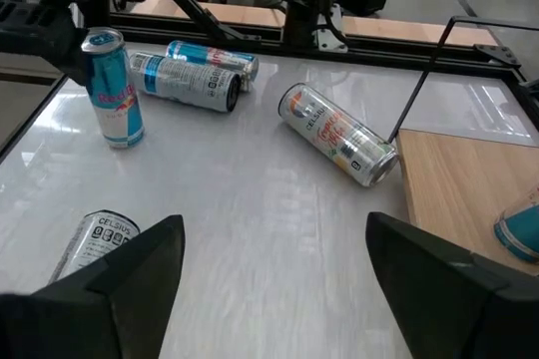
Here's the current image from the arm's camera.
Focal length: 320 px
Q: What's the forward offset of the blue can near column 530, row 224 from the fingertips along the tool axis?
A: 5.5 inches
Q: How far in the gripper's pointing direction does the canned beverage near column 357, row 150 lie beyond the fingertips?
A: 10.1 inches
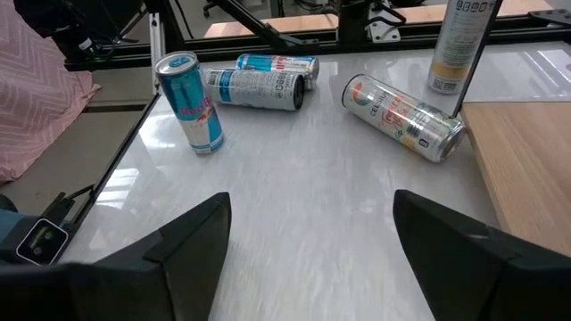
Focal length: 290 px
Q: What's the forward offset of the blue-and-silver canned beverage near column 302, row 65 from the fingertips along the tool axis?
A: 14.8 inches
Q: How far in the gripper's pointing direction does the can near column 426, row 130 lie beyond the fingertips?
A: 9.0 inches
